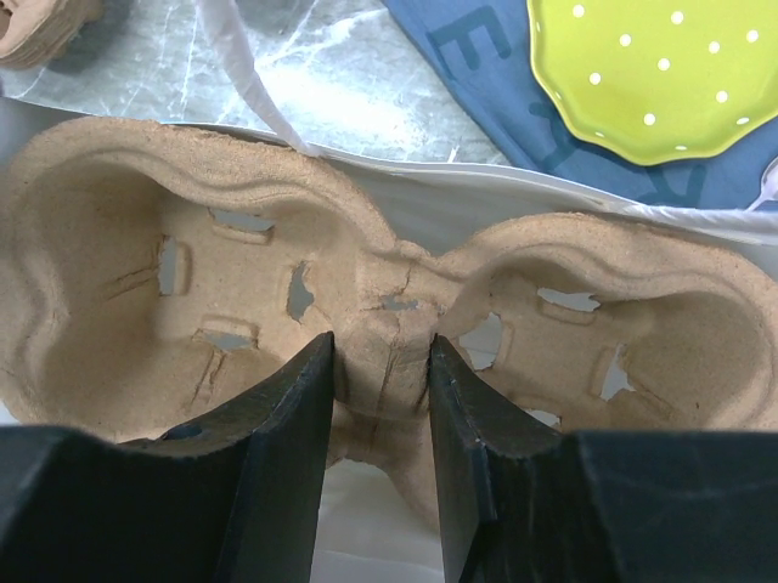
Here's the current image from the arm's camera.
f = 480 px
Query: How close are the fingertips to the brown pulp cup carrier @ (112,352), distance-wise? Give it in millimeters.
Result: 84 millimeters
